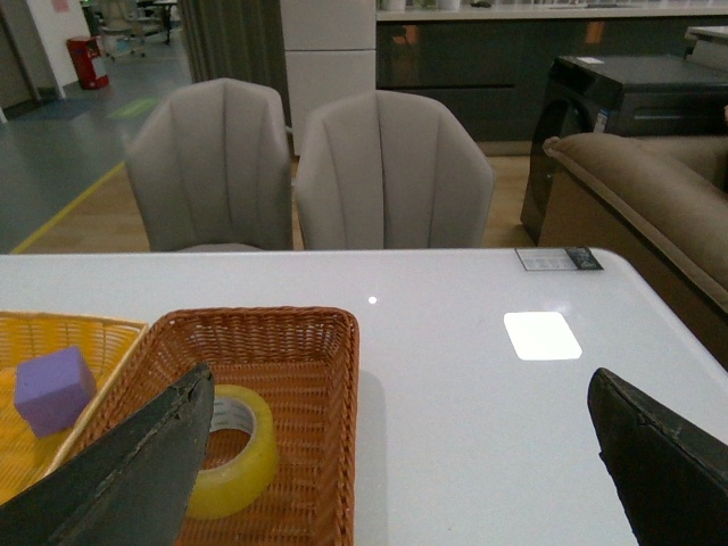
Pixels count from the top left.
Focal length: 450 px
Operator: In tool terms, how much left/right and up/down until the tool tip points at the tape in cm?
Robot: 12.3 left, 26.8 down
Operator: Please estimate how far the tape lies ahead of the gripper tips along its pointing axis. Measure in cm.
Robot: 16.0
